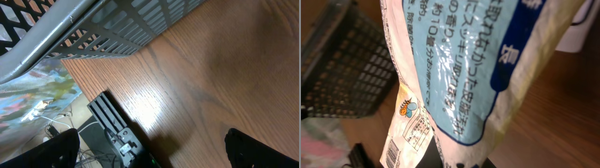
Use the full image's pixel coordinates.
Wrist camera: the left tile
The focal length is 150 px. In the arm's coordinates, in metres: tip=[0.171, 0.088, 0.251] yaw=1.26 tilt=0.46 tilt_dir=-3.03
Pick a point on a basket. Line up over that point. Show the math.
Basket: at (117, 32)
Going straight down, the gripper lands at: (172, 95)
Gap right in the image ≈ -0.054 m
Gap up in the image ≈ 0.091 m
Image right, in the arm's axes = (cos(yaw), sin(yaw)) = (cos(1.26), sin(1.26)) = (0.306, 0.952)
Image up, in the arm's axes = (-sin(yaw), cos(yaw)) = (-0.952, 0.306)
Move = gap right * image right + gap up * image up = -0.054 * (0.306, 0.952) + 0.091 * (-0.952, 0.306) = (-0.103, -0.024) m
New position = tip + move = (0.171, 0.088) + (-0.103, -0.024) = (0.068, 0.064) m
Distance to move = sqrt((-0.103)^2 + (-0.024)^2) = 0.106 m
Lined up before moving (within 0.02 m)? 0.106 >= 0.02, so no
